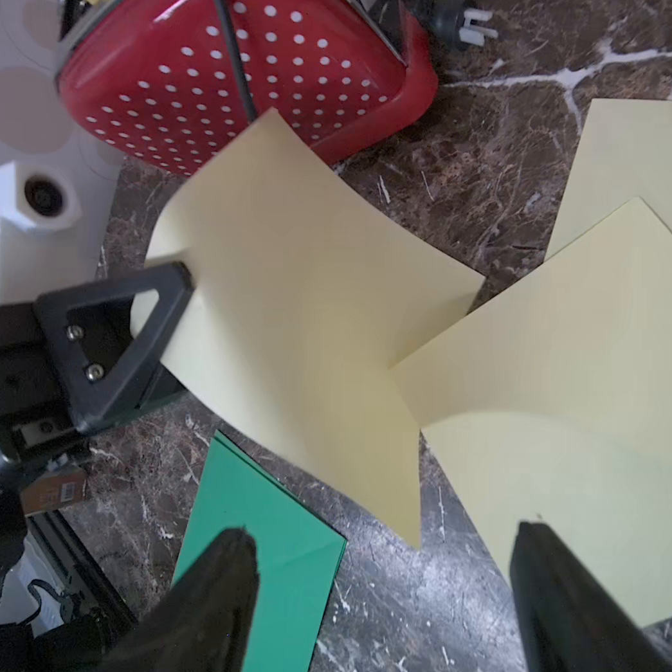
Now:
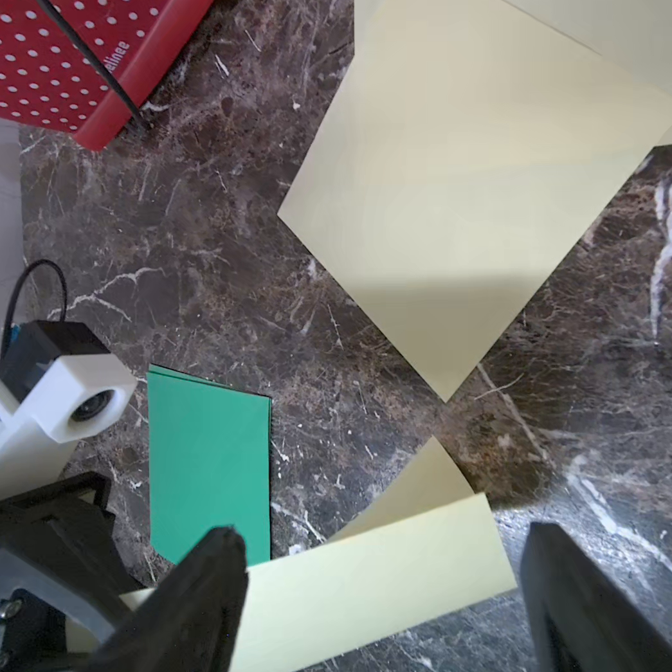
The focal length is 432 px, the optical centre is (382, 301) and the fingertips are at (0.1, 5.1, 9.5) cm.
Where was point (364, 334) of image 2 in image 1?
[473, 538]
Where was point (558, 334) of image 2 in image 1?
out of view
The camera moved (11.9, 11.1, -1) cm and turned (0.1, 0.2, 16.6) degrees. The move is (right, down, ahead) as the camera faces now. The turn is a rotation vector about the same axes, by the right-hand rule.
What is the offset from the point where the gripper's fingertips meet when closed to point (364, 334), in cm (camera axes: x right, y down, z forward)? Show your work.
Match in image 1: (473, 538)
Lens distortion: small
Corrected for the turn = (473, 538) rotated by (-0.1, -0.2, -16.6) degrees = (536, 503)
Parallax in x = 536 − 364 = 172 px
Pixels from centre = 536 − 382 = 154 px
Depth = (focal length × move right − pixels from centre × move ahead) ÷ parallax = (432 × 11.9 − 154 × (-1)) ÷ 172 = (5140.8 − (-154)) ÷ 172 = 5294.8 ÷ 172 = 30.8 cm
Right of the camera ≈ -1.3 cm
Down from the camera ≈ 2.2 cm
From the fingertips = (right, down, depth) − fingertips = (-1.3, 2.2, 30.8) − (0.1, 5.1, 9.5) = (-1.4, -2.9, 21.3) cm
Is that point where the fingertips would close? no
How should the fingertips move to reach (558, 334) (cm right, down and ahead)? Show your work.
Match in image 1: out of view, so can't triangulate
Estimated depth ≈ 24.3 cm
Right of the camera = (x − centre x) × depth ÷ focal length = (558 − 382) × 24.3 ÷ 432 = 9.9 cm
Down from the camera = (y − centre y) × depth ÷ focal length = (334 − 301) × 24.3 ÷ 432 = 1.9 cm
From the fingertips = (right, down, depth) − fingertips = (9.9, 1.9, 24.3) − (0.1, 5.1, 9.5) = (9.8, -3.2, 14.8) cm
Is that point where the fingertips would close? no
